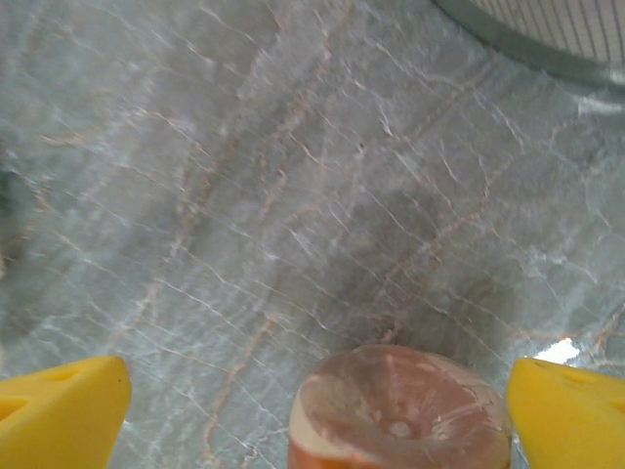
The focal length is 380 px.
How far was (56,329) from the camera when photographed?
0.17m

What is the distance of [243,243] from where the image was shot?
14.7 centimetres

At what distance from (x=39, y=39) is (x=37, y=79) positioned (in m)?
0.02

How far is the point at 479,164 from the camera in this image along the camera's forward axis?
0.13 metres

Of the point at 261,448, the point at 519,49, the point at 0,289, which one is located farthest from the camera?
the point at 0,289

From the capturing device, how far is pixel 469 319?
0.430ft

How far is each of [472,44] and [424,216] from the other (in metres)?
0.06

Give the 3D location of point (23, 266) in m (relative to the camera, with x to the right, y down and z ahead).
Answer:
(-0.130, 0.016, 0.168)

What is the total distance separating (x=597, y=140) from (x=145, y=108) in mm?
165

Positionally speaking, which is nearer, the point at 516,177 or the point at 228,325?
the point at 516,177

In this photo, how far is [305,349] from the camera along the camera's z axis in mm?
143

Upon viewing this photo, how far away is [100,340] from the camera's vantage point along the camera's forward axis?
161 millimetres

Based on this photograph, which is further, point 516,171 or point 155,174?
point 155,174

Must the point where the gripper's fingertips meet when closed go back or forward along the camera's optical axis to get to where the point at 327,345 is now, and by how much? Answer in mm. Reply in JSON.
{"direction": "forward", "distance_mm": 48}

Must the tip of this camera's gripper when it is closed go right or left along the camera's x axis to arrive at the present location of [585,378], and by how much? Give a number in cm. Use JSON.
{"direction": "right", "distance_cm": 5.5}

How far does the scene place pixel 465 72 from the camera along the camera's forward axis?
0.13 m

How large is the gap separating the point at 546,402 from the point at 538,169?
0.08 m

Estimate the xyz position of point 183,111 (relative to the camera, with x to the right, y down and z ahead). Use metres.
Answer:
(-0.053, -0.047, 0.151)

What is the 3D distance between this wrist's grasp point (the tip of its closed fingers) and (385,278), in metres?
0.05

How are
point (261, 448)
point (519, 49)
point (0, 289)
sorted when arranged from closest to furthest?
point (519, 49) → point (261, 448) → point (0, 289)

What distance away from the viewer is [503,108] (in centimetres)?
12.7

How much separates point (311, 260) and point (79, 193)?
0.10 metres

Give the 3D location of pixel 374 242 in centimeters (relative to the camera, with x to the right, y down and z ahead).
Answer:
(2.1, 0.4, 13.7)

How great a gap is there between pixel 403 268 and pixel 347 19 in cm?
9.2

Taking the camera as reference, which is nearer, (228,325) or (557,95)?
(557,95)

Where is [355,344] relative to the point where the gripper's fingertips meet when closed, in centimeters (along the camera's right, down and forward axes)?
(1.4, 0.6, 4.6)

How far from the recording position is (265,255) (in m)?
0.14
